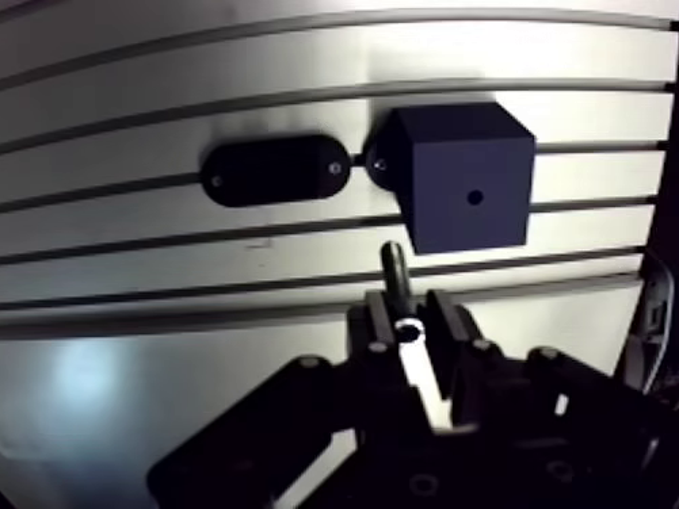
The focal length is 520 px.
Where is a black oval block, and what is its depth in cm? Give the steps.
Location: (271, 169)
Edges: (198, 177), (351, 162)
Apparent span = √((351 - 198)² + (177 - 162)²) = 154 px
Actual span ≈ 10.6 cm
Depth = focal length × actual span / apparent span = 520 × 10.6 / 154 = 35.8 cm
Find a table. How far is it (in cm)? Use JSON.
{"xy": [83, 393], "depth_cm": 47.6}
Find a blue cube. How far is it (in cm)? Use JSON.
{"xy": [464, 178], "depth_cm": 29.0}
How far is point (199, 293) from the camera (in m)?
0.42
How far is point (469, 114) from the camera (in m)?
0.31
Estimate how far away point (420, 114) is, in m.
0.32
